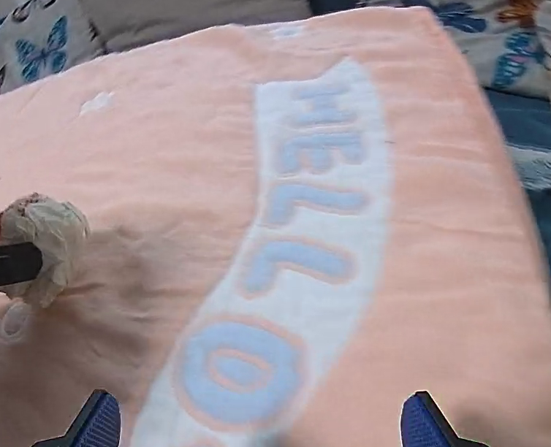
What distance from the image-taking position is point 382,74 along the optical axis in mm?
338

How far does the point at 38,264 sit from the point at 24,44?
1309 mm

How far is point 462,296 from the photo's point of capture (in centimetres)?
18.0

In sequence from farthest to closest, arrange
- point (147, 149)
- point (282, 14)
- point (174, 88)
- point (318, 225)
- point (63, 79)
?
point (282, 14)
point (63, 79)
point (174, 88)
point (147, 149)
point (318, 225)

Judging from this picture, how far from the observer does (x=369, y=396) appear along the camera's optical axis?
0.159m

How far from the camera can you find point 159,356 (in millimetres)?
193

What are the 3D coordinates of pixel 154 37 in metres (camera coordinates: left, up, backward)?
(0.317, 0.508, -1.112)

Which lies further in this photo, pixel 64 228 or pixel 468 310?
pixel 64 228

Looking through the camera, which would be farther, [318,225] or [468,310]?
[318,225]

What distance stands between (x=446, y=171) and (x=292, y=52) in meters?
0.222

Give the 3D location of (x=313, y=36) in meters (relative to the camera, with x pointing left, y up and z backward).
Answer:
(-0.038, 0.188, -0.424)

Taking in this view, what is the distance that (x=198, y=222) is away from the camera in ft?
0.830

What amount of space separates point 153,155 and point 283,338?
190 mm

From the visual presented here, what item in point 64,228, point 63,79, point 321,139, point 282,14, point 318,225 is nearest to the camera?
point 64,228

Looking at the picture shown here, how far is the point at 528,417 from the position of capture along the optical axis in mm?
135

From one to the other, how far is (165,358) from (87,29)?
1275 mm

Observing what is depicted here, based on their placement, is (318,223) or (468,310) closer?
(468,310)

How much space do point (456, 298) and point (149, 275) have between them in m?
0.153

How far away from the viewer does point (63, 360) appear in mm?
201

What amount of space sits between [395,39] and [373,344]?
308 millimetres

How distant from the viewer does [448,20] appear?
0.903 metres

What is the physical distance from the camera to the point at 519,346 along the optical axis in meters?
0.156

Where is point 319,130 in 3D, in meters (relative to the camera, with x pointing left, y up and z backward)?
(-0.030, 0.063, -0.297)
